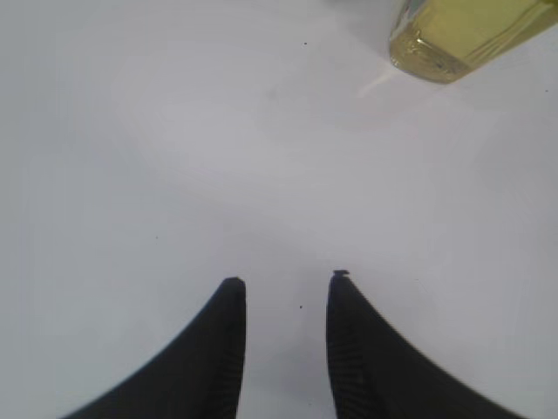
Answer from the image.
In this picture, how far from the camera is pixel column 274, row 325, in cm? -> ~30.5 centimeters.
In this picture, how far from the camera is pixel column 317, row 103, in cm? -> ~30.7 centimeters.
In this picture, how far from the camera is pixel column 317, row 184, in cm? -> ~30.7 centimeters.
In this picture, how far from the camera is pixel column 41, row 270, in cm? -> ~30.2 centimeters.
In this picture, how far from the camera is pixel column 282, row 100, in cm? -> ~30.7 centimeters.
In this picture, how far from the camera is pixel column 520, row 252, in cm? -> ~31.0 centimeters.
